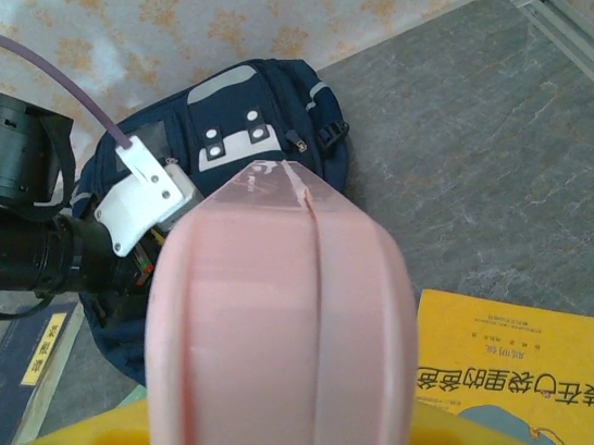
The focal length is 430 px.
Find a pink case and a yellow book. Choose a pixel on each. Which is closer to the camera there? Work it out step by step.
Pink case: pixel (282, 336), depth ~ 4.9 cm
Yellow book: pixel (530, 372), depth ~ 30.3 cm
Depths: 4.9 < 30.3
Answer: pink case
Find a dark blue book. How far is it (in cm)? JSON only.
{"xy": [8, 409], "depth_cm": 49.1}
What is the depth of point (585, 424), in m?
0.277
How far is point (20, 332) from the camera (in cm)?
56.1
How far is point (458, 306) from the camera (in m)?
0.343
